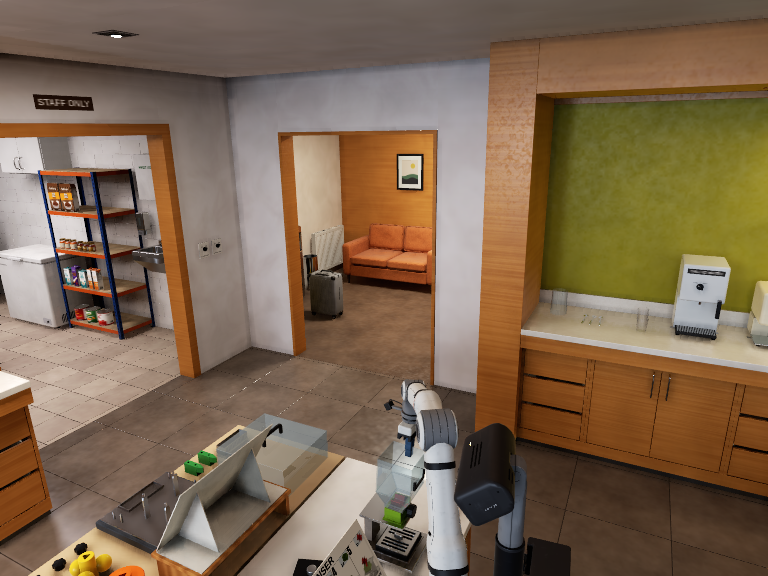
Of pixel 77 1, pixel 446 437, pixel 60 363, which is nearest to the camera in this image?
pixel 446 437

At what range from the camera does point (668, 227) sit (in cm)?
340.8

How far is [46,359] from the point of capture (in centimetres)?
522.3

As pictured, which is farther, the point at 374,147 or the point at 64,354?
the point at 374,147

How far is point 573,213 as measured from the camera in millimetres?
3649

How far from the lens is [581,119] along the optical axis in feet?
11.377

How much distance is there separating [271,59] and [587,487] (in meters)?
3.492

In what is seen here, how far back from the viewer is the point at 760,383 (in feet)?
9.395

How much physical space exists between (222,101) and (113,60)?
1269mm

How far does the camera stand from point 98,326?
5.818 metres

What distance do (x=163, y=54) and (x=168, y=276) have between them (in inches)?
76.74

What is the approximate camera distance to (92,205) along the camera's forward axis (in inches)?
236.46

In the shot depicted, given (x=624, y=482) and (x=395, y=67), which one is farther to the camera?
(x=395, y=67)

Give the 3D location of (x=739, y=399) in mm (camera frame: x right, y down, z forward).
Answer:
(2048, 642, 2994)

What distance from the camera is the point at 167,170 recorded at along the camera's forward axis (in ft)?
13.891

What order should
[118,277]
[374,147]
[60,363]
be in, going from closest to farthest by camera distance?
[60,363], [118,277], [374,147]

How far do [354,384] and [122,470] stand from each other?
190.4cm

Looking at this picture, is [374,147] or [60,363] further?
[374,147]

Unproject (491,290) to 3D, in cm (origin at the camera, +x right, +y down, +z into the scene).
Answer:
(70.5, 1.6, 340.7)

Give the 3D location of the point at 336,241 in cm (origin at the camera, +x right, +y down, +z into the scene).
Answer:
(-73.8, -72.2, 807.2)

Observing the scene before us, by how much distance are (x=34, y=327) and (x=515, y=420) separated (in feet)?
18.433

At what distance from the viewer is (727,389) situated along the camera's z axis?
9.868 ft

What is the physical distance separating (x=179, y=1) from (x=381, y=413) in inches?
121.94
